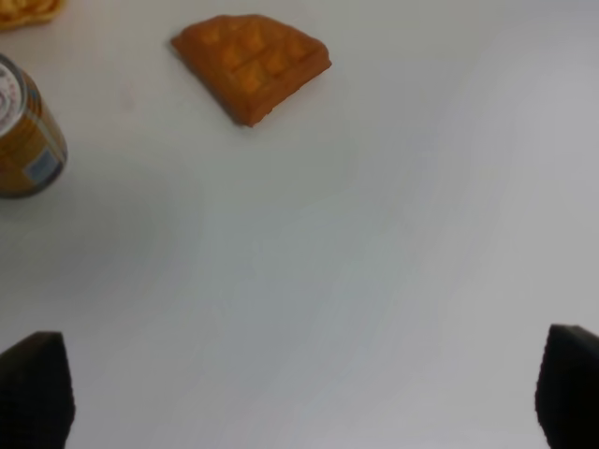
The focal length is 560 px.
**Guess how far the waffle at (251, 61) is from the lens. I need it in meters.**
~0.402 m

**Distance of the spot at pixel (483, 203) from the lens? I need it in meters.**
~0.443 m

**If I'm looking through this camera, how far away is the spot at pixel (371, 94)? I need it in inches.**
~17.6 in

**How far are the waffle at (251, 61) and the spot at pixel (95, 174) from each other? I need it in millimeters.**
~134 mm

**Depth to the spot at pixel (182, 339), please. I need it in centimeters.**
~37.5 cm

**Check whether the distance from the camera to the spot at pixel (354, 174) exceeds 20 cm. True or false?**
true

